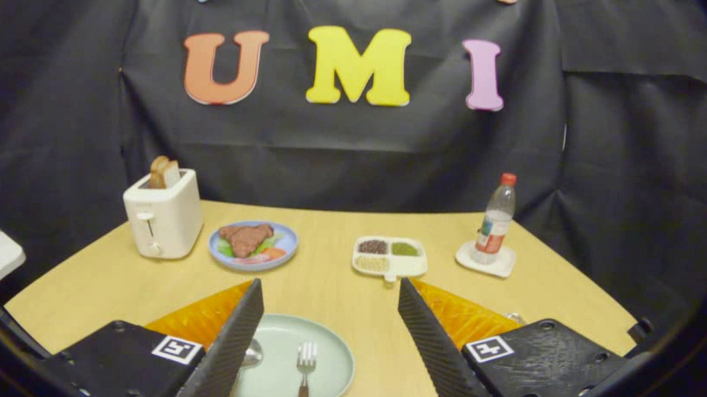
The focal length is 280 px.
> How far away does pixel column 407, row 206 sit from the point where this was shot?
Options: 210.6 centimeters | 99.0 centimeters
99.0 centimeters
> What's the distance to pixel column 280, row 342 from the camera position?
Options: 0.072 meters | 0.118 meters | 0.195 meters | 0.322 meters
0.322 meters
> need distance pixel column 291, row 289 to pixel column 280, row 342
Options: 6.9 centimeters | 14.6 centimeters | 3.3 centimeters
14.6 centimeters
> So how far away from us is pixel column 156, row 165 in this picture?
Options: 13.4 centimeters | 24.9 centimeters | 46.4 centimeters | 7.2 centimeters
46.4 centimeters
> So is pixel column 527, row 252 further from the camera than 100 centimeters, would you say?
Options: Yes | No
No
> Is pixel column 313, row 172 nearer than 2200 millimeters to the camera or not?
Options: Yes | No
Yes
